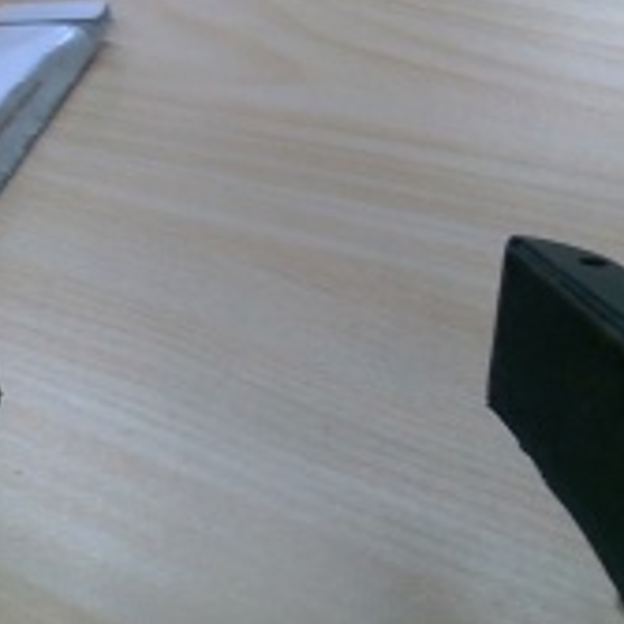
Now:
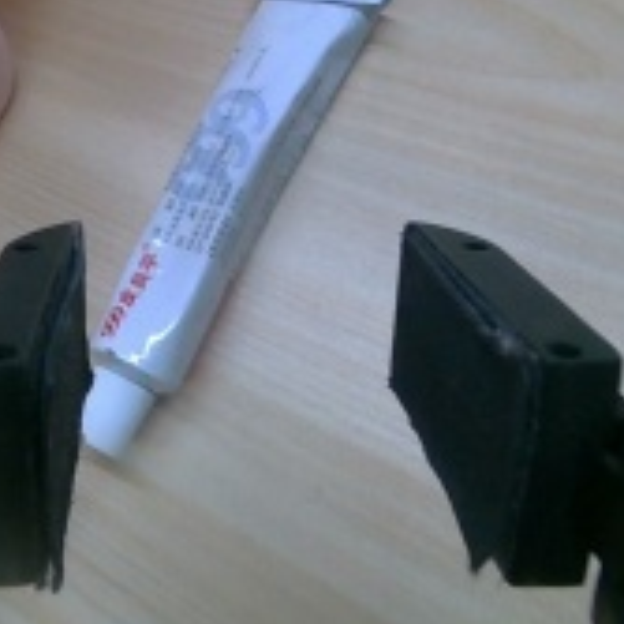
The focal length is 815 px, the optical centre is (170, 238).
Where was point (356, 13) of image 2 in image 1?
[78, 30]
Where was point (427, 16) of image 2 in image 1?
[146, 41]
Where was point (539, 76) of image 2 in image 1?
[246, 82]
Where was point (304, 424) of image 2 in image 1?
[8, 405]
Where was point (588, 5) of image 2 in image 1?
[286, 27]
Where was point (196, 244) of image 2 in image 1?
out of view
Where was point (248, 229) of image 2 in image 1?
out of view
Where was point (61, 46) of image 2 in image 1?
out of view
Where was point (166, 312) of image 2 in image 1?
out of view
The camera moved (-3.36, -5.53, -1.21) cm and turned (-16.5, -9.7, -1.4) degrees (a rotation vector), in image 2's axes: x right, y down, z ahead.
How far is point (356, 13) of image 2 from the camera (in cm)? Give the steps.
In image 1: (78, 30)
Lens distortion: small
Without the rotation = (78, 30) rotated by (16.5, 9.7, 1.4) degrees = (223, -248)
Shift in y = -248 − 13 = -261 px
Pixels from centre = -248 − 238 = -486 px
Depth = (focal length × move down − pixels from centre × move ahead) ÷ shift = (815 × (-5.53) − (-486) × (-1.21)) ÷ (-261) = (-4506.95 − 588.06) ÷ (-261) = -5095.01 ÷ (-261) = 19.5 cm
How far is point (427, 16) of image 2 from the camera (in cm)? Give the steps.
In image 1: (146, 41)
Lens distortion: small
Without the rotation = (146, 41) rotated by (16.5, 9.7, 1.4) degrees = (300, -237)
Shift in y = -237 − 16 = -253 px
Pixels from centre = -237 − 238 = -475 px
Depth = (focal length × move down − pixels from centre × move ahead) ÷ shift = (815 × (-5.53) − (-475) × (-1.21)) ÷ (-253) = (-4506.95 − 574.75) ÷ (-253) = -5081.7 ÷ (-253) = 20.1 cm
